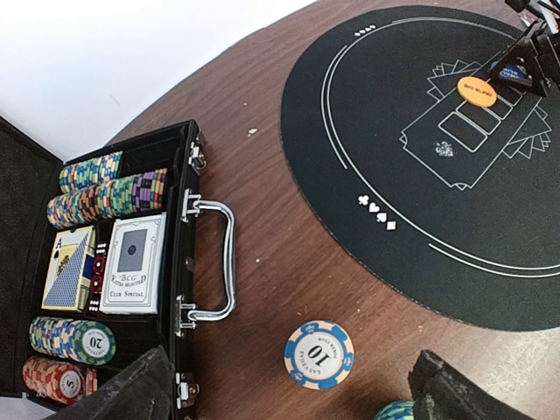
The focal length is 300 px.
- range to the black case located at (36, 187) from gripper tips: 37.2 cm
